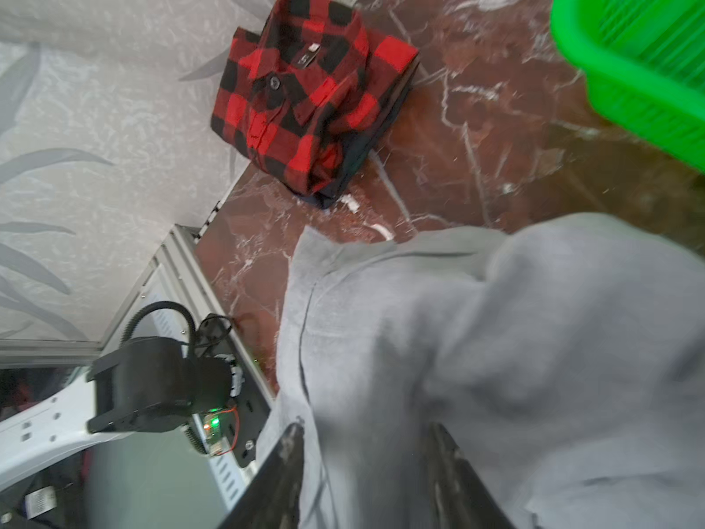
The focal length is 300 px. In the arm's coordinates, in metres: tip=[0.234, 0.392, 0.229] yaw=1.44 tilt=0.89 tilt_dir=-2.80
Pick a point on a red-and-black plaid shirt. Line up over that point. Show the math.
Red-and-black plaid shirt: at (306, 91)
Going straight down, the gripper lands at: (473, 388)
Error right in the image ≈ -0.143 m
Error up in the image ≈ 0.312 m
Image right, in the arm's axes = (cos(yaw), sin(yaw)) = (cos(1.44), sin(1.44)) = (0.130, 0.991)
Image up, in the arm's axes = (-sin(yaw), cos(yaw)) = (-0.991, 0.130)
Move = error right × image right + error up × image up = -0.143 × (0.130, 0.991) + 0.312 × (-0.991, 0.130) = (-0.328, -0.101) m
Target = tip + move = (0.234, 0.392) + (-0.328, -0.101) = (-0.094, 0.291) m
Length of the move = √((-0.328)² + (-0.101)²) = 0.343 m
Lined up before the move (within 0.02 m)? 0.343 ≥ 0.02, so no
